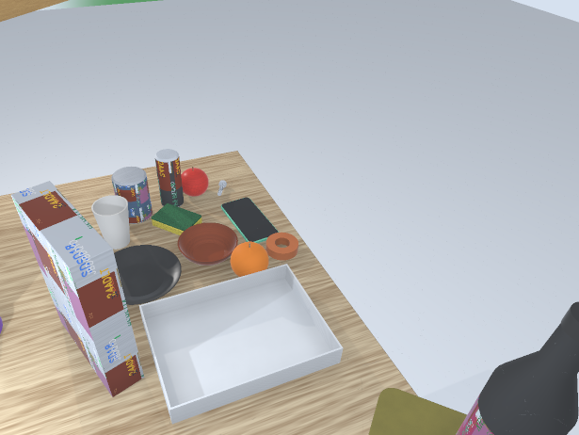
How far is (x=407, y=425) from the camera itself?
0.612 meters

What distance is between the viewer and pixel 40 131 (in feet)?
8.370

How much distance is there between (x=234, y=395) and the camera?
27.52 inches

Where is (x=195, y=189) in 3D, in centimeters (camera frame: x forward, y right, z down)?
(108.8, -22.2, -6.5)

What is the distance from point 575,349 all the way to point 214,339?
553mm

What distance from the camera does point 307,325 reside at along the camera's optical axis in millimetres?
832

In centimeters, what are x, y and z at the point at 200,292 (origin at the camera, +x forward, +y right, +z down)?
(83.7, -16.3, 13.6)

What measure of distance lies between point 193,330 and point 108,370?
17.6cm

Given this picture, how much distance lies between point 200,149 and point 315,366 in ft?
6.270

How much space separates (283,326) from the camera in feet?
2.712

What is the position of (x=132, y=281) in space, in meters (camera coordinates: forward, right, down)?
(0.887, -0.307, 0.124)

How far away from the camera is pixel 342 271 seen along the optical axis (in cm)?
181.4

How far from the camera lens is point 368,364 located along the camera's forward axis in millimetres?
779

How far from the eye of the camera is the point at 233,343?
2.592ft

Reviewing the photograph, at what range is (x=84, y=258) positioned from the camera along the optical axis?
54.0 cm
